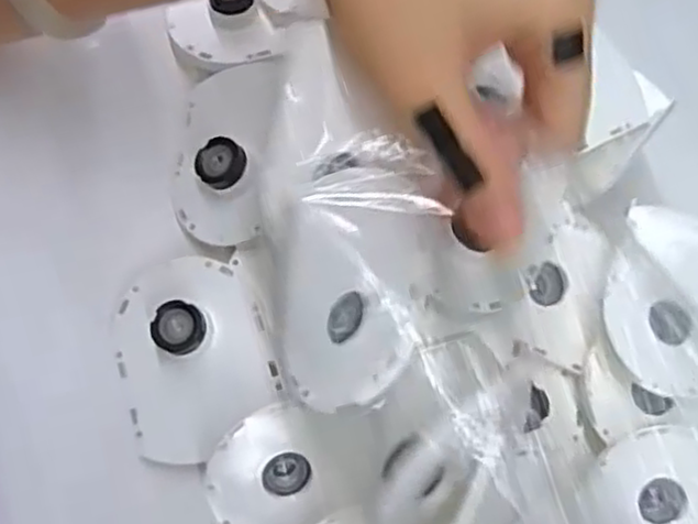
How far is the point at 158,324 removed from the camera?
0.281 m

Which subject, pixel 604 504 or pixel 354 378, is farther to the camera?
pixel 604 504

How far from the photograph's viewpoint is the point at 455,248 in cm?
27.6

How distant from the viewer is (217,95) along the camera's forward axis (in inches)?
12.83

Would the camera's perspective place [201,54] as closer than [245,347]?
No

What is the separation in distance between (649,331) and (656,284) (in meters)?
0.020

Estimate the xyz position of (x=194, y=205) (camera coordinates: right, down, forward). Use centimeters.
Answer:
(-6.2, -2.3, 31.3)

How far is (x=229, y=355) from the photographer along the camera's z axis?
0.291 m

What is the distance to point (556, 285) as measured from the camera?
322 millimetres

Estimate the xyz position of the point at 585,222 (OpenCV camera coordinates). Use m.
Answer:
(0.097, -0.016, 0.325)

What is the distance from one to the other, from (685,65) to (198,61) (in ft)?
0.754

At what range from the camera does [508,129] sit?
223 mm

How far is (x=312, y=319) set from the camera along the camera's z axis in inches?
9.53

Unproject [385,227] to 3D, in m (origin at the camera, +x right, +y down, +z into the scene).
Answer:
(0.012, -0.011, 0.253)

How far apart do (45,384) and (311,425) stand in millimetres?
104

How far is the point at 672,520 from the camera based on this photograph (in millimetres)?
301

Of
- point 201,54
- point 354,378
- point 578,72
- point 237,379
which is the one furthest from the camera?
point 201,54

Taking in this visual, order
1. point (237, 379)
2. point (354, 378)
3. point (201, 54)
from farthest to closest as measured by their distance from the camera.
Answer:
point (201, 54), point (237, 379), point (354, 378)

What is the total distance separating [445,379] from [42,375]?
5.97 inches

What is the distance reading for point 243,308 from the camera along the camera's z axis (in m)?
0.295

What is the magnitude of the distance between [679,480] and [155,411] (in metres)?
0.198

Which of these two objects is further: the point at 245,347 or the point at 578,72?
the point at 245,347

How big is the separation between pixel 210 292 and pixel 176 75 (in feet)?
0.324
